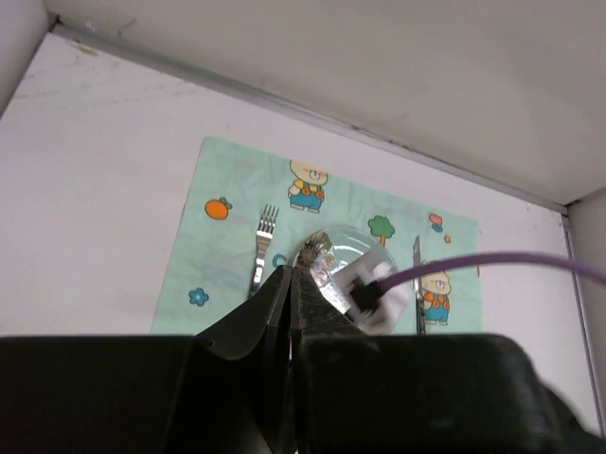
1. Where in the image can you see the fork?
(264,248)
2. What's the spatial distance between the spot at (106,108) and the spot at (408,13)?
They're about 46.1 cm apart.
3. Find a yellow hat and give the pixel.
I can't answer that: there isn't a yellow hat in the photo.
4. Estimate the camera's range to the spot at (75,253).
It's 47.6 cm away.
